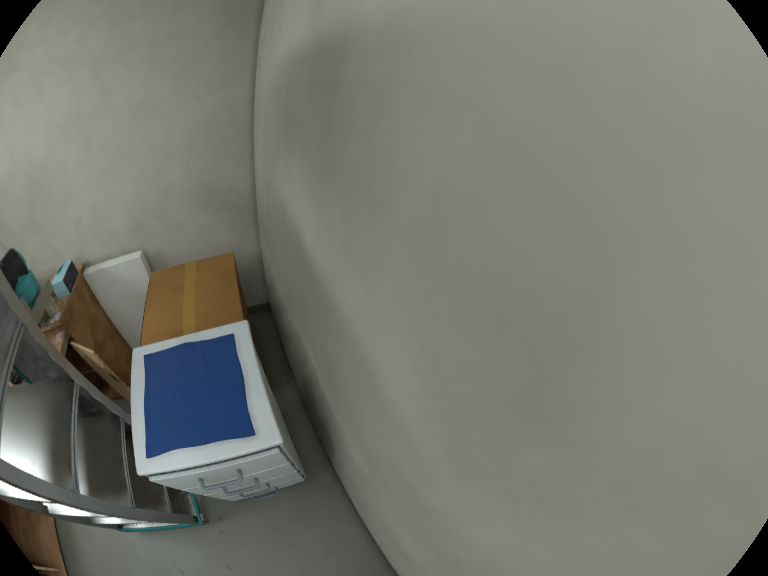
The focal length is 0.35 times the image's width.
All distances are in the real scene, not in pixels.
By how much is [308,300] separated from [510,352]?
44.0cm

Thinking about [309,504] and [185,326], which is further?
[309,504]

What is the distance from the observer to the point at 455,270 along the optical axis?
143mm

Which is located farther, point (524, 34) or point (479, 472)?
point (479, 472)

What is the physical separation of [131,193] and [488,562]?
5.451 ft

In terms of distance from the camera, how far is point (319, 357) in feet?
1.809

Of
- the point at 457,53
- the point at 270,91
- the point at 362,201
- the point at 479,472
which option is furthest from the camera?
the point at 270,91

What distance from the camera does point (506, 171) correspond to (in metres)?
0.099

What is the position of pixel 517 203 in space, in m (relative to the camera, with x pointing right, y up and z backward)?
(0.055, 0.035, -0.099)

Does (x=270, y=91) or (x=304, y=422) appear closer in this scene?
(x=270, y=91)

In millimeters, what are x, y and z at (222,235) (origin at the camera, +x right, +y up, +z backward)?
(-894, 291, -1293)

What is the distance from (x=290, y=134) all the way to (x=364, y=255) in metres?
0.322

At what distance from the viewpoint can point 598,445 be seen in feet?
0.252

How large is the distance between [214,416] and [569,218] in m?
0.753

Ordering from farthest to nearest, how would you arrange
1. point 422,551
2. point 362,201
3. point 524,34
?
1. point 422,551
2. point 362,201
3. point 524,34

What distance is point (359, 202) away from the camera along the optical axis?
0.738 feet

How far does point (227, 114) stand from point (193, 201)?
0.465 metres

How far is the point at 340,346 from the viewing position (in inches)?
14.94

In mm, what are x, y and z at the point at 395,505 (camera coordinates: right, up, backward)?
(20, -382, -366)

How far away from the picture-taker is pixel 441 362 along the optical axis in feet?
0.565

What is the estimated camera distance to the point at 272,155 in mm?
600

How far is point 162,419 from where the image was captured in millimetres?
473

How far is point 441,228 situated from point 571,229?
0.075 meters
